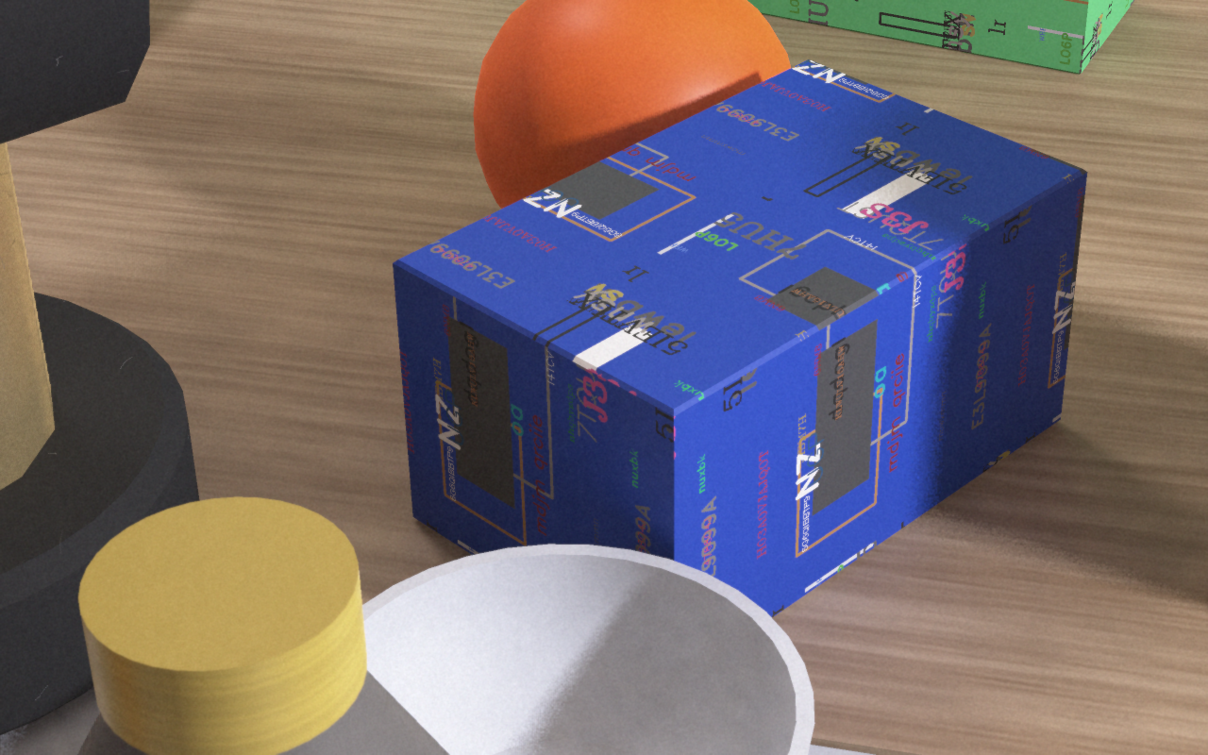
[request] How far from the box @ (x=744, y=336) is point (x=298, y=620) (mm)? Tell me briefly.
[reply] About 189 mm, straight-line.
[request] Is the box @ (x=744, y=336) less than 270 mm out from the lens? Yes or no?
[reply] no
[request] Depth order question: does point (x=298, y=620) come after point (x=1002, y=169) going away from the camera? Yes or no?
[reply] no
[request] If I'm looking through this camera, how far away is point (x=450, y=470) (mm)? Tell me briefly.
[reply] It's roughly 464 mm from the lens.
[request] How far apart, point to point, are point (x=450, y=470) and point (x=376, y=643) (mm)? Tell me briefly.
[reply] Around 63 mm, point to point.
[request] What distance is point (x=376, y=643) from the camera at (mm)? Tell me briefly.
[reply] Somewhere near 409 mm.
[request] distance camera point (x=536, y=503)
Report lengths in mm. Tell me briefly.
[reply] About 446 mm from the camera.
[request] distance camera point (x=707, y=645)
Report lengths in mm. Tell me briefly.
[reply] The camera is 414 mm from point (x=707, y=645).
